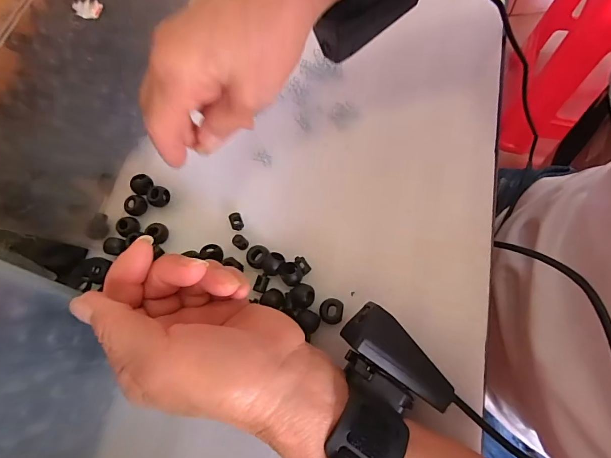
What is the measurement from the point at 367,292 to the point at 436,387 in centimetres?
8.6

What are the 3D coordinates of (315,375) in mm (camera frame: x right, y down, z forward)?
(6, 80, 196)

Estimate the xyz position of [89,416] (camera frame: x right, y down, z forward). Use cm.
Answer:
(-15.7, 13.7, 26.8)

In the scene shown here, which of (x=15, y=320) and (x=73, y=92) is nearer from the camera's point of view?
(x=15, y=320)

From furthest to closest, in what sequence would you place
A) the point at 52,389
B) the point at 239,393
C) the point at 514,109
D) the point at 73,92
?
1. the point at 514,109
2. the point at 73,92
3. the point at 52,389
4. the point at 239,393

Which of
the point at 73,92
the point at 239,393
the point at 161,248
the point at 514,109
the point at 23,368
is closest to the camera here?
the point at 239,393

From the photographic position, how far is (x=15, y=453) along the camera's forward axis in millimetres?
208

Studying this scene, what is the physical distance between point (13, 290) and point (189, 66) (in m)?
0.148

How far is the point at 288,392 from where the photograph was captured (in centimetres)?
18.1

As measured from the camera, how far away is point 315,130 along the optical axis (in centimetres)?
34.3

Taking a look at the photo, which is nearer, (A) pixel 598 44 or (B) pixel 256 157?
(B) pixel 256 157

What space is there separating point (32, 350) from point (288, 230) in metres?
0.188

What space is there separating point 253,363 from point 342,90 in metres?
0.274

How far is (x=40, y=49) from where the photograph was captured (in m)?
0.400

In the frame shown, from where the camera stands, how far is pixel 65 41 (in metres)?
0.395

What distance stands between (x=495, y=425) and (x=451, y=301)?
0.901 feet

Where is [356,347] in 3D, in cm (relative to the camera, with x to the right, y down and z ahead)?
(3.1, 7.1, 21.3)

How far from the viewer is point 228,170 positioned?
339 mm

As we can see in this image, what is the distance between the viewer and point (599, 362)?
0.250 metres

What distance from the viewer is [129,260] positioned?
8.47 inches

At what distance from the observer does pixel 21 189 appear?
0.376m

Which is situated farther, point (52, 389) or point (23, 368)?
point (52, 389)
